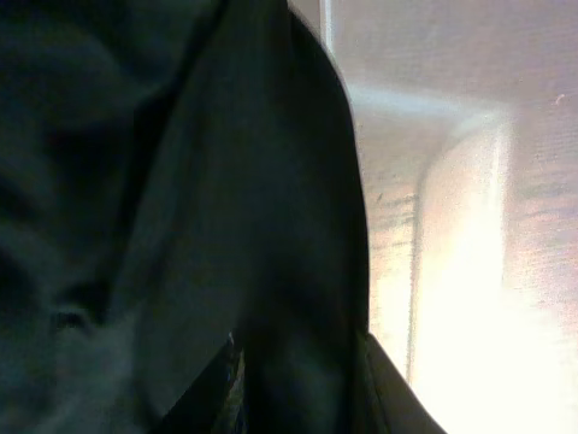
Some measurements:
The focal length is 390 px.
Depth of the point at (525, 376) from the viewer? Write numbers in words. twenty-two centimetres
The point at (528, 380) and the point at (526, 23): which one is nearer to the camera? the point at (526, 23)
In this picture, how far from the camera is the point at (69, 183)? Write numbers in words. fifteen centimetres
